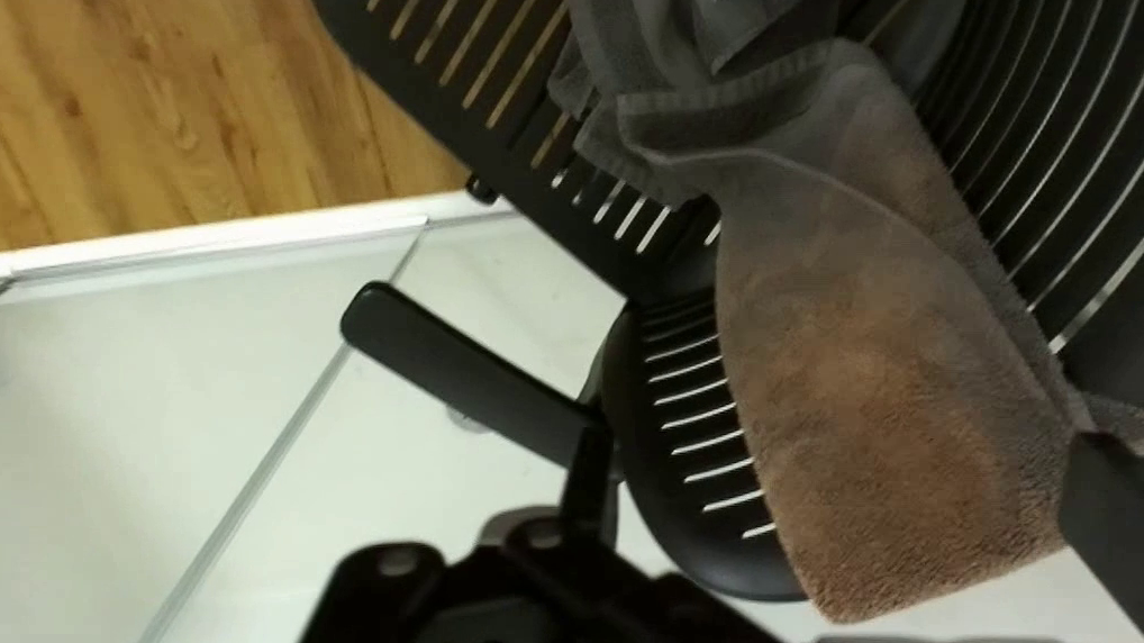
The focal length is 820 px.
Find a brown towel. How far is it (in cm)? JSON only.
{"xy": [911, 407], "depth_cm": 47.5}
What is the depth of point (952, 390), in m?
0.464
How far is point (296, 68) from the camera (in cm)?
121.6
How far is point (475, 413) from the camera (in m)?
0.641
